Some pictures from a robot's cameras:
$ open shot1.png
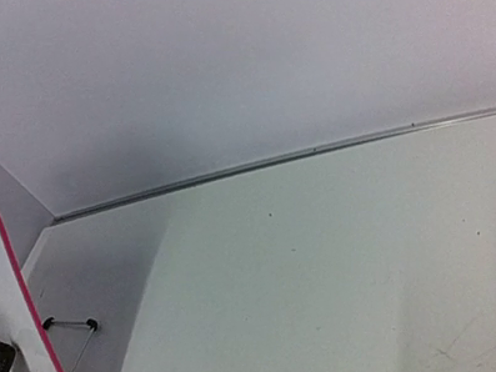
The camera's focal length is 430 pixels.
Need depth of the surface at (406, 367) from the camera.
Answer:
around 13.2 inches
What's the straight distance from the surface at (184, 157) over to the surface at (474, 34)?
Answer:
around 19.6 inches
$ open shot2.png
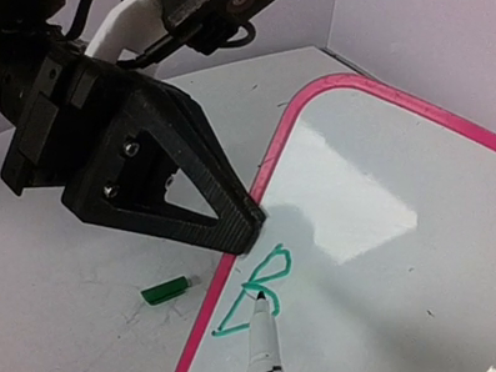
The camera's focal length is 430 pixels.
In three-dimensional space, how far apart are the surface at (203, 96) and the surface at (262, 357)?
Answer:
around 21.8 inches
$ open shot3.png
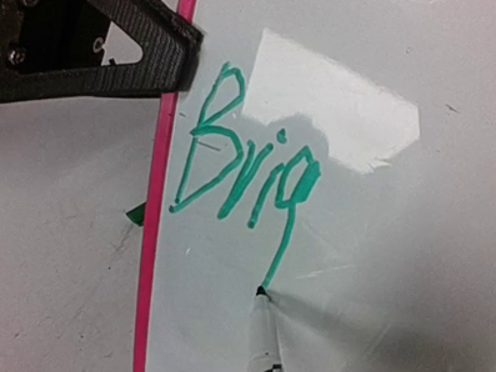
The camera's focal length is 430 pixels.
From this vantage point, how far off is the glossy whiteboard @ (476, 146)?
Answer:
around 3.9 inches
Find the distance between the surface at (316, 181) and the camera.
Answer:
around 4.7 inches
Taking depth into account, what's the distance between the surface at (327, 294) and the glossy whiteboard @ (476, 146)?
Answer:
around 2.4 inches
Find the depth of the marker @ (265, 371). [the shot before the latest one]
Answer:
around 4.0 inches
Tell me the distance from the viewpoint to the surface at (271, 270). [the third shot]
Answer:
around 5.3 inches
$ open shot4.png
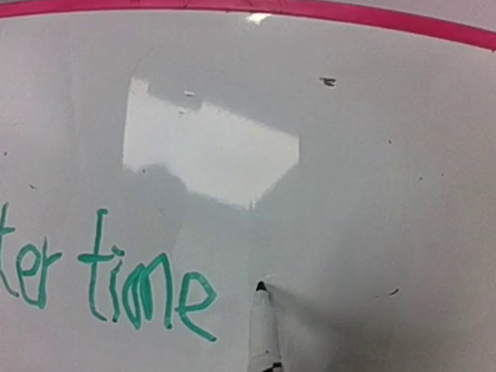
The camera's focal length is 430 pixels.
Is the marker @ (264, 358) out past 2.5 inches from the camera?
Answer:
yes
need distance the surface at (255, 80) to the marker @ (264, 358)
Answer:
around 3.1 inches
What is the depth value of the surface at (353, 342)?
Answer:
around 5.1 inches
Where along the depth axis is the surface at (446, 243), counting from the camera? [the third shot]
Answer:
around 4.2 inches
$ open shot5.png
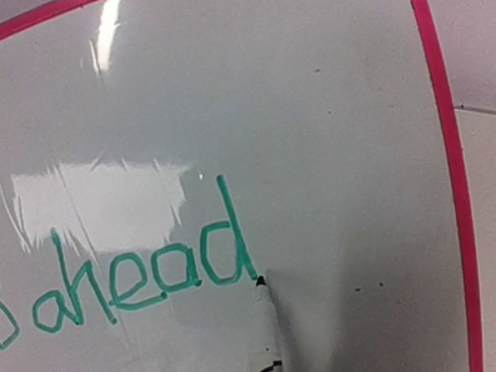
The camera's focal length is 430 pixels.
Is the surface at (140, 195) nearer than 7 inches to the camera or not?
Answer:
yes
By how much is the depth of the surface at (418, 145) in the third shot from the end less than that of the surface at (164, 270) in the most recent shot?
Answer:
1.3 inches
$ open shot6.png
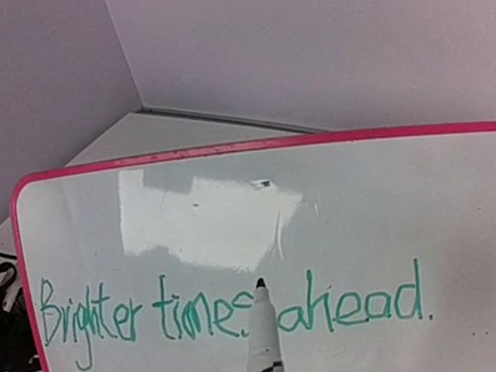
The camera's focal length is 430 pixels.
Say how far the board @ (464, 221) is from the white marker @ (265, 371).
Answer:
around 6.4 inches
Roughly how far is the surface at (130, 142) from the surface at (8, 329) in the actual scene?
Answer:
around 19.7 inches
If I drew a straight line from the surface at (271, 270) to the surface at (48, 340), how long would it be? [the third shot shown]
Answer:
around 8.8 inches
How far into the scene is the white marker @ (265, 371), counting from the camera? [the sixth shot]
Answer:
around 3.9 inches
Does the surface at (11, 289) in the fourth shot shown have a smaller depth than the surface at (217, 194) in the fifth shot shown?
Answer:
no
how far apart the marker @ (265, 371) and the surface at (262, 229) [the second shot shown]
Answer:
around 3.0 inches
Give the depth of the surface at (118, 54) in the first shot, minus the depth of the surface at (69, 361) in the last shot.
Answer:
12.9 inches
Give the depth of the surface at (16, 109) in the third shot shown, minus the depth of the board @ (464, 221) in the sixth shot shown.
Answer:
9.7 inches
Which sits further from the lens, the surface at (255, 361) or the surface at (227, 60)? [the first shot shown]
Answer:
the surface at (227, 60)
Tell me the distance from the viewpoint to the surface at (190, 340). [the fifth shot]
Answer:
around 5.5 inches
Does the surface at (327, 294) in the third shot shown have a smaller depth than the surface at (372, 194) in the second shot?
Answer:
yes
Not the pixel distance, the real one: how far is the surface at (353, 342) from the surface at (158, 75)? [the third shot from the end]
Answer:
around 4.2 inches
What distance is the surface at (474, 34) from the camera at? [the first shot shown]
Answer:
around 17.7 inches
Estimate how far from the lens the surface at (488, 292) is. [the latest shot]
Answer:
around 8.3 inches
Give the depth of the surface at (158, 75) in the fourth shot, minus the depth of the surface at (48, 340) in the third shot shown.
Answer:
-5.6 inches
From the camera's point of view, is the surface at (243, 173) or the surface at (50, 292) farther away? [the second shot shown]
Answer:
the surface at (243, 173)
